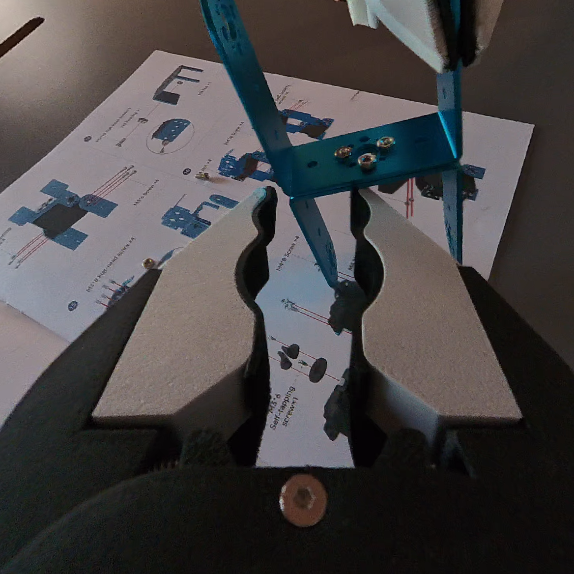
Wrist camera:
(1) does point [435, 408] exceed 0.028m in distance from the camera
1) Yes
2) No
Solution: 1
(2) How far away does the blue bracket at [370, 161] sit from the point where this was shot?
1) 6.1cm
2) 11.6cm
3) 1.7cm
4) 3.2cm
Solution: 2
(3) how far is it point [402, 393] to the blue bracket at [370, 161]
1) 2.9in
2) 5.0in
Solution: 1
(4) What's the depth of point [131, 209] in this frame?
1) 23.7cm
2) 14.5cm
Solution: 1
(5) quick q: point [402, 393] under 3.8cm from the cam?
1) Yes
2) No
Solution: 2
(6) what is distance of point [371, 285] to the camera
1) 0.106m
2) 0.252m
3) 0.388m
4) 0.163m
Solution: 1
